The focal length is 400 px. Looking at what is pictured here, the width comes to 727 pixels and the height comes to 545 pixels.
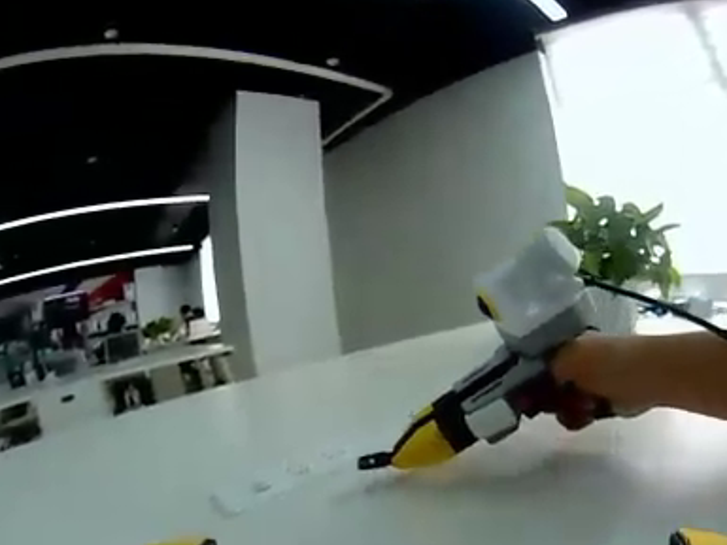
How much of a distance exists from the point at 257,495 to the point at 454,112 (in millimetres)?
2963

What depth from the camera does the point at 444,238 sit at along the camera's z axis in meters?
2.929

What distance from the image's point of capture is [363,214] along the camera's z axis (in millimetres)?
3593

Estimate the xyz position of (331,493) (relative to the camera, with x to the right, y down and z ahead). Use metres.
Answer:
(-0.031, 0.172, 0.284)

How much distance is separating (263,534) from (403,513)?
10.1 centimetres

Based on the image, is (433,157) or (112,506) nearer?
(112,506)

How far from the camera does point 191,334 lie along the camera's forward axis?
4.678m

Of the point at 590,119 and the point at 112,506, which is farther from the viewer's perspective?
the point at 590,119

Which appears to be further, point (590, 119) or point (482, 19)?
point (482, 19)

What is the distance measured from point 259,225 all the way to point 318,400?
217.9 centimetres

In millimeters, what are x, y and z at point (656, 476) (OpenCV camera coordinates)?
(206, 137, 200)

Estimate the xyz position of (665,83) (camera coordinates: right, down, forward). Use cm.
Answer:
(169.1, -128.5, 172.6)

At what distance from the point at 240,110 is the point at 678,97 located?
278.1 cm

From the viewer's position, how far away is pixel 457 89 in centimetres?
276.3

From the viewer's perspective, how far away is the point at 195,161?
4027mm

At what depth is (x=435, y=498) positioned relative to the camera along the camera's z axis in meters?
0.249

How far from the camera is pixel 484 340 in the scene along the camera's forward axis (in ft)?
3.156

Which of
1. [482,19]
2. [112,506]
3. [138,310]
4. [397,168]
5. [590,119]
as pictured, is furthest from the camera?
[138,310]

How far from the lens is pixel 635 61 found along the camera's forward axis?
1.853 meters

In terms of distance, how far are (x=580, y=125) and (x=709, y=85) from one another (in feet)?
3.018

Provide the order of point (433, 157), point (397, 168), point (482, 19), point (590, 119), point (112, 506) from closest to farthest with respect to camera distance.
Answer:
point (112, 506)
point (590, 119)
point (482, 19)
point (433, 157)
point (397, 168)

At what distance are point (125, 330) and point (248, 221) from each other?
214.3cm

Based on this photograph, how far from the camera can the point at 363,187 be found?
3575 millimetres
